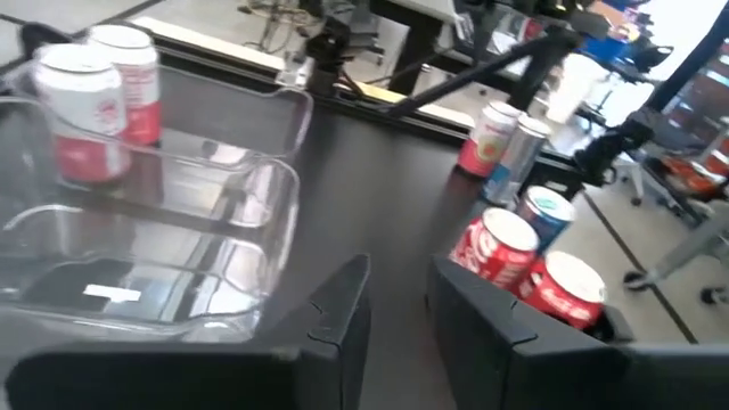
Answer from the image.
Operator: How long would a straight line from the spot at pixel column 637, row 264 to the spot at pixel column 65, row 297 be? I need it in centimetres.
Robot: 270.5 cm
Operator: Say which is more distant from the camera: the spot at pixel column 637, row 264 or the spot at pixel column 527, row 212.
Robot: the spot at pixel column 637, row 264
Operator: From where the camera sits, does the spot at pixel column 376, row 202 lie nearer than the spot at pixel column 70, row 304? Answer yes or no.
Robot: no
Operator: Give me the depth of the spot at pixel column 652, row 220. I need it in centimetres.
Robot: 276.3 cm
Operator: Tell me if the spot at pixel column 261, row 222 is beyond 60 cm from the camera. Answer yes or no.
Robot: no
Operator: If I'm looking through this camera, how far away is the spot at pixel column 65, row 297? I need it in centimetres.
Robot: 29.4 cm
